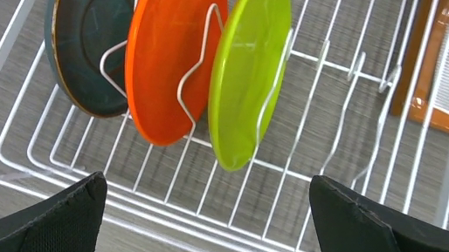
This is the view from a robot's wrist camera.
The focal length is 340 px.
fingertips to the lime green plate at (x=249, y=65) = 0.119 m
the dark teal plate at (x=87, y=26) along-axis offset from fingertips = 0.139 m
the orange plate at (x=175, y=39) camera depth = 0.247 m
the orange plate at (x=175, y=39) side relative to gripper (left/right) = left
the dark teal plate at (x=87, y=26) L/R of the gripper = left
